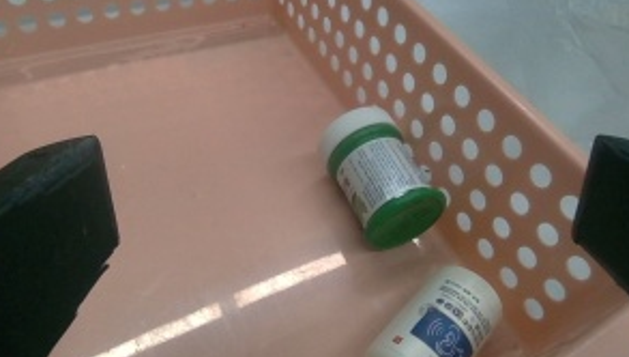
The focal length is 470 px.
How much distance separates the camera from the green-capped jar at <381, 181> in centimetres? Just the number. 19.4
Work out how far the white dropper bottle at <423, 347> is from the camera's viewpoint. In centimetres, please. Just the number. 15.5
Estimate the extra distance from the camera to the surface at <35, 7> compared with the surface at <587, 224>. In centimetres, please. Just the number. 17.7
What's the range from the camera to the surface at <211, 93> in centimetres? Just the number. 26.9
